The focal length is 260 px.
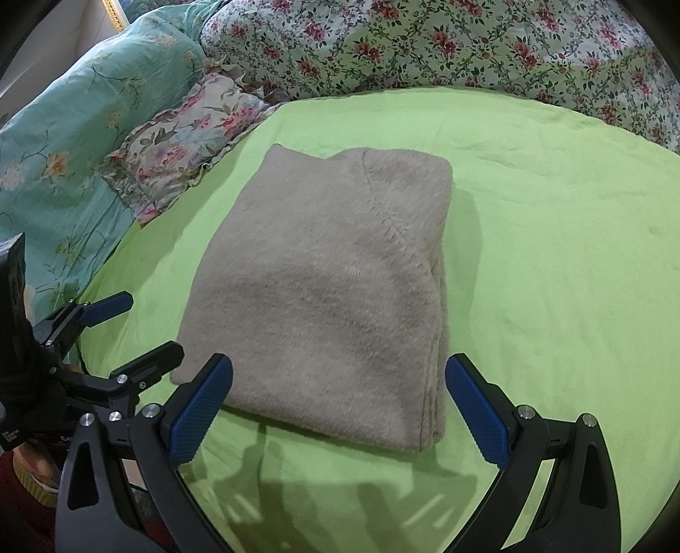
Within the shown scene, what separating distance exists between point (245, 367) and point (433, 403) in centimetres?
13.0

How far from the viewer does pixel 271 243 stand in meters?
0.21

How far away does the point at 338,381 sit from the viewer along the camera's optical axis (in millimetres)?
158

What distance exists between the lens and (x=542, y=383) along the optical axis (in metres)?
0.14

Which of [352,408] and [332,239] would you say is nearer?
[352,408]

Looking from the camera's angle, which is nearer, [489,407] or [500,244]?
[489,407]

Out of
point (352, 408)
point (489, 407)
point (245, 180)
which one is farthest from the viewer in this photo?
point (245, 180)

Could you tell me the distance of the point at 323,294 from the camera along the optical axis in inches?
7.12

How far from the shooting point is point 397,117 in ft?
1.17

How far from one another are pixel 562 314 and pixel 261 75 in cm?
72.5

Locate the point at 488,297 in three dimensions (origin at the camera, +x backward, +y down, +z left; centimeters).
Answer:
(-18.7, 1.6, -11.8)

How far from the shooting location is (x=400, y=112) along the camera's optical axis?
0.36 m

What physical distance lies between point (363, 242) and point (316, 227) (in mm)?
42

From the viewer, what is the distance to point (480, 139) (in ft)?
0.93

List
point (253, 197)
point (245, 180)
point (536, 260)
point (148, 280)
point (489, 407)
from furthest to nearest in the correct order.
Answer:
1. point (245, 180)
2. point (148, 280)
3. point (253, 197)
4. point (536, 260)
5. point (489, 407)

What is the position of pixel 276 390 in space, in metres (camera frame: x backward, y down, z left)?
(-0.160, 0.075, 0.042)

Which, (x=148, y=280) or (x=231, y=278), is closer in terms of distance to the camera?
(x=231, y=278)

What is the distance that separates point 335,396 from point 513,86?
1.754ft

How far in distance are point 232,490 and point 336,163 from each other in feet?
1.10

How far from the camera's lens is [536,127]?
0.26 metres

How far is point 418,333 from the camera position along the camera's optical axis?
0.481 ft

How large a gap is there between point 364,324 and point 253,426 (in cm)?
12.4

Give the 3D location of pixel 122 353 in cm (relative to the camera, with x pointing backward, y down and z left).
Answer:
(-27.7, 11.1, 31.9)
